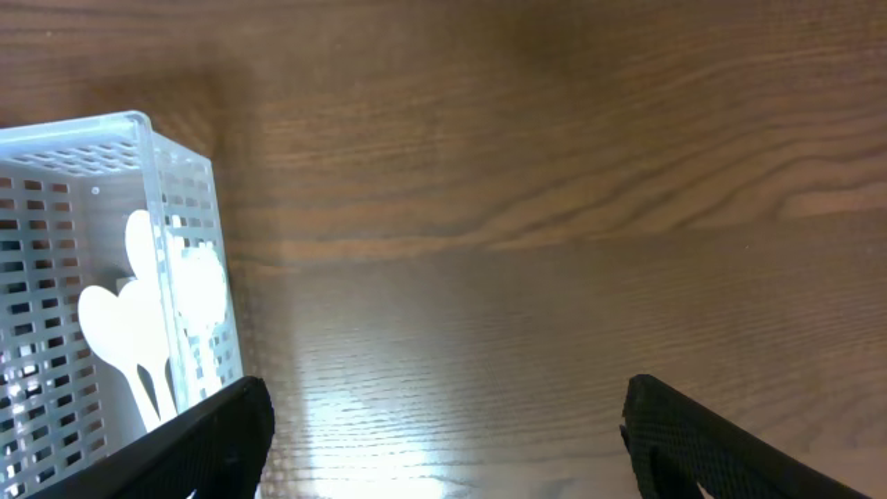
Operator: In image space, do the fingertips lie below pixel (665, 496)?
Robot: nope
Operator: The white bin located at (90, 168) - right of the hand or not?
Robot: nope
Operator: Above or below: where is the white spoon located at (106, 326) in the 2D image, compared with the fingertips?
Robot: above
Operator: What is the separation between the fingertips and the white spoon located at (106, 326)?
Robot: 33.1 cm
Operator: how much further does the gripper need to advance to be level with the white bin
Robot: 23.6 cm
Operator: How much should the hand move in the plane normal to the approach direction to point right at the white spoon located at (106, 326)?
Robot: 24.2 cm left / 11.4 cm down
